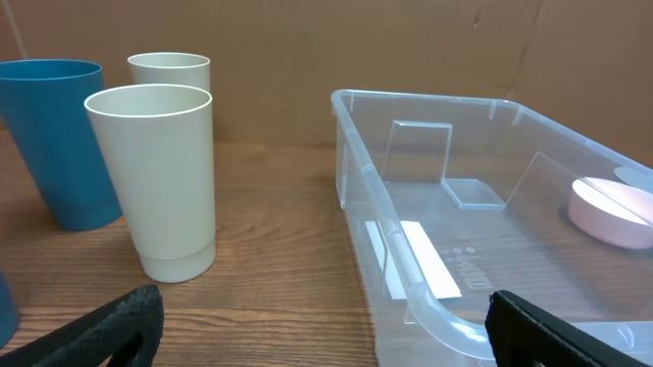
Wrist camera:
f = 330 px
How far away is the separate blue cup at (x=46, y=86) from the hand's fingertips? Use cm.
32.2 cm

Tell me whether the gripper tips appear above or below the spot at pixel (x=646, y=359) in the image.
above

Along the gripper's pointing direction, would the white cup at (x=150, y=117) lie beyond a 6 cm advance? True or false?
true

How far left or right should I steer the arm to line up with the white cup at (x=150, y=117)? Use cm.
left by 12.0 cm

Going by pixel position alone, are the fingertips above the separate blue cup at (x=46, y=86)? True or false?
false

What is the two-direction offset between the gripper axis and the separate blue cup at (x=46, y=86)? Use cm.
left by 23.9 cm, up by 2.5 cm

